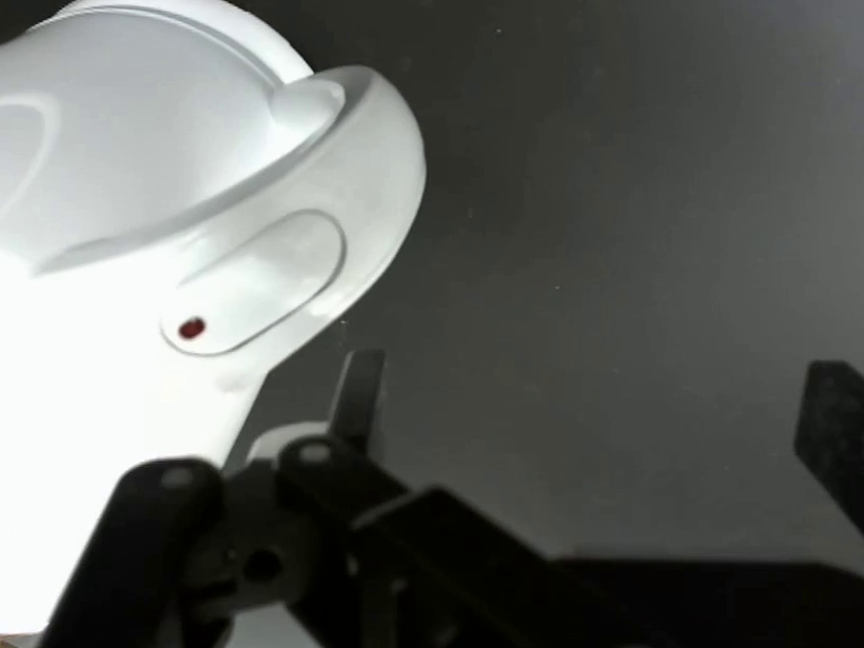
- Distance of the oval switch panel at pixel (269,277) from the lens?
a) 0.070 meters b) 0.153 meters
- b) 0.153 meters
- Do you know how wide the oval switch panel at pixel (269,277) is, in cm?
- 1.7 centimeters
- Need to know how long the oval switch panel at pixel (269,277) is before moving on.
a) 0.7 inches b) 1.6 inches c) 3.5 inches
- b) 1.6 inches
